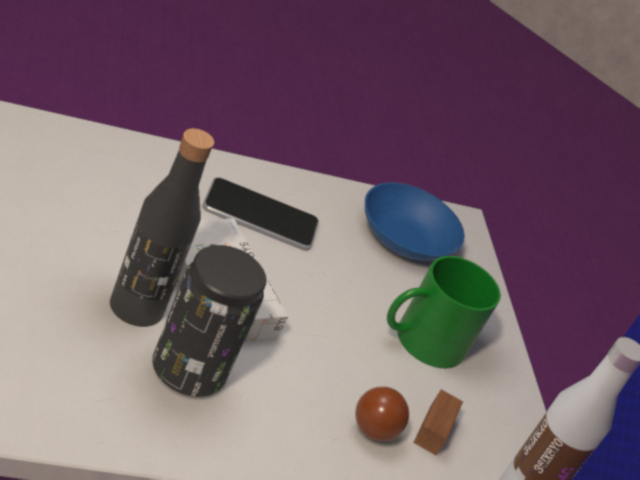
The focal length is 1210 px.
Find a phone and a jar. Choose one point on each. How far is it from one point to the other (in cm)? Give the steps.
Phone: at (261, 213), depth ≈ 147.7 cm
Jar: at (209, 320), depth ≈ 115.0 cm
Offset across the image ≈ 11.4 cm
Depth offset = 147.7 - 115.0 = 32.7 cm
Total distance = √(offset across the image² + depth offset²) = √(11.4² + 32.7²) = 34.6 cm
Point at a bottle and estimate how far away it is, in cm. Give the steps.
Location: (576, 420)
Opposite edges: (554, 401), (603, 436)
Span in pixels = √((603 - 554)² + (436 - 401)²) = 60 px
Actual span ≈ 5.8 cm
Distance = focal length × actual span / span in pixels = 1210 × 5.8 / 60 = 117.0 cm
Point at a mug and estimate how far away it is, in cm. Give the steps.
Location: (441, 318)
Opposite edges: (412, 355), (471, 261)
Span in pixels = √((471 - 412)² + (355 - 261)²) = 111 px
Actual span ≈ 12.9 cm
Distance = focal length × actual span / span in pixels = 1210 × 12.9 / 111 = 140.6 cm
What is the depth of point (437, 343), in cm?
136.8
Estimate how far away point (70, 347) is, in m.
1.214
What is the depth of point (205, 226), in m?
1.375
